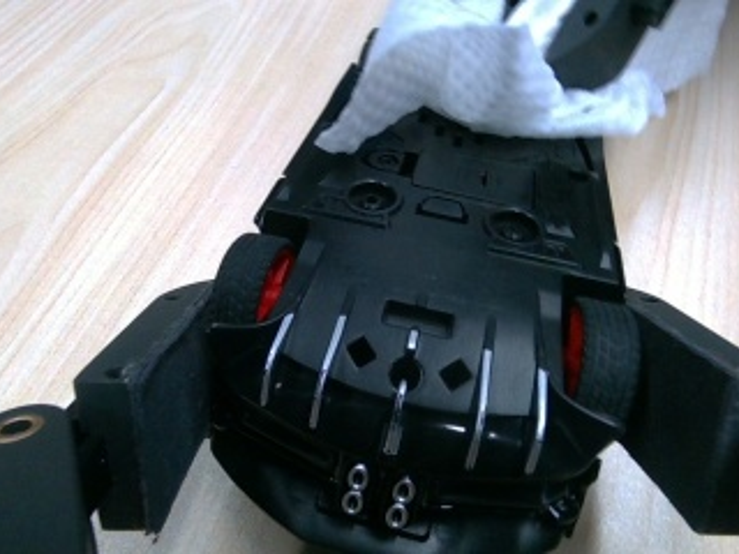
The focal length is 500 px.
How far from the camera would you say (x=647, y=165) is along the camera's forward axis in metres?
0.154

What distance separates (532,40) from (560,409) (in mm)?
74

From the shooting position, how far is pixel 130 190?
0.154 metres

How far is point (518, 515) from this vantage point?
0.076 metres

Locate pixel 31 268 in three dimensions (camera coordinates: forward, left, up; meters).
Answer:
(0.139, 0.096, 0.002)

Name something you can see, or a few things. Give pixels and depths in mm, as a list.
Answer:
- black toy car [423, 312]: 76 mm
- wipe [493, 61]: 105 mm

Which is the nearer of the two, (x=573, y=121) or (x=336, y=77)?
(x=573, y=121)

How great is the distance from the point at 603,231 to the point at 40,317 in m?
0.136

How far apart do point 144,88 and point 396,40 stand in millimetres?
118

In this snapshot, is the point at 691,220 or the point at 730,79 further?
the point at 730,79

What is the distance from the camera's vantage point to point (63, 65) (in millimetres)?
191

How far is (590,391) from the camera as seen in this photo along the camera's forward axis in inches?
2.79

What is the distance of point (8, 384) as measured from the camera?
12.0 cm

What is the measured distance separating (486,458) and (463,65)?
3.20 inches

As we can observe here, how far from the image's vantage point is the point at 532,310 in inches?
3.00

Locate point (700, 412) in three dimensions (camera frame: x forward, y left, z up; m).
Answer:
(0.065, -0.043, -0.017)

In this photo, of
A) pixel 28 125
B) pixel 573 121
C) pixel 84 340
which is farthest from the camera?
pixel 28 125

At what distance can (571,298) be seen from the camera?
0.270 ft
